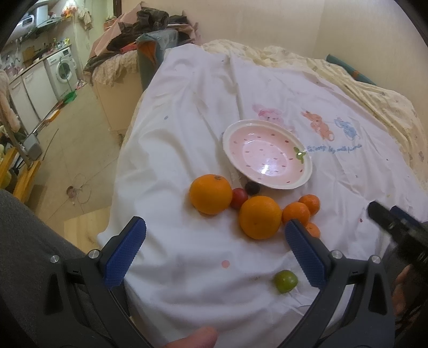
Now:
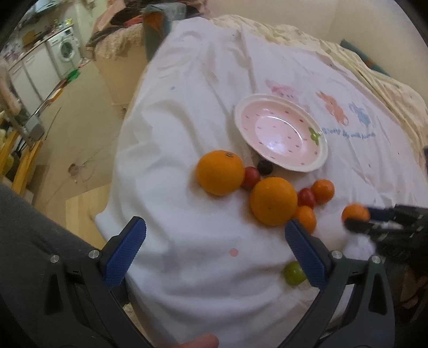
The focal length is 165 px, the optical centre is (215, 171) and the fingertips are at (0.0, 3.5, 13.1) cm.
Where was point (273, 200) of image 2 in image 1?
[259, 215]
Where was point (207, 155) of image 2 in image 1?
[198, 179]
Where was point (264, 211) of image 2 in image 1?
[251, 226]
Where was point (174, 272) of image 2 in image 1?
[171, 283]
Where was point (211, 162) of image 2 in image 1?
[202, 185]
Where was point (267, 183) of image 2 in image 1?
[253, 201]
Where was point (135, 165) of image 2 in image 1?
[134, 190]
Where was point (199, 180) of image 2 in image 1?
[192, 201]
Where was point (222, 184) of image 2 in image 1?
[213, 204]
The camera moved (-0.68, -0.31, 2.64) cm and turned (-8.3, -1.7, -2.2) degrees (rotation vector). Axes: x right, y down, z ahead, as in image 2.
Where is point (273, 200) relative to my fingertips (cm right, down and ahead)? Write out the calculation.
Same point in image 1: (259, 215)
Lens distortion: too large to triangulate
Estimated depth ≈ 18.9 cm
Right of the camera ≈ 7.1 cm
Down from the camera ≈ 3.4 cm
Offset = (right, down, depth) − fingertips = (7.1, 3.4, 18.9) − (0.0, 3.5, 13.1) = (7.1, -0.1, 5.8) cm
If I closed now, would that point be between the fingertips? no
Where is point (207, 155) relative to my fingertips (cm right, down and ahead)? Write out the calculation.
Same point in image 1: (198, 179)
Lens distortion: small
Corrected for the turn = (198, 179) rotated by (8.3, 1.7, 2.2) degrees = (203, 154)
Disparity in x = 203 − 207 = -4 px, too small to triangulate
Estimated depth ≈ 20.4 cm
Right of the camera = (x − centre x) × depth ÷ focal length = (207 − 215) × 20.4 ÷ 165 = -1.0 cm
Down from the camera = (y − centre y) × depth ÷ focal length = (155 − 171) × 20.4 ÷ 165 = -2.0 cm
Offset = (right, down, depth) − fingertips = (-1.0, -2.0, 20.4) − (0.0, 3.5, 13.1) = (-1.0, -5.5, 7.3) cm
If I closed now, would that point be between the fingertips? no
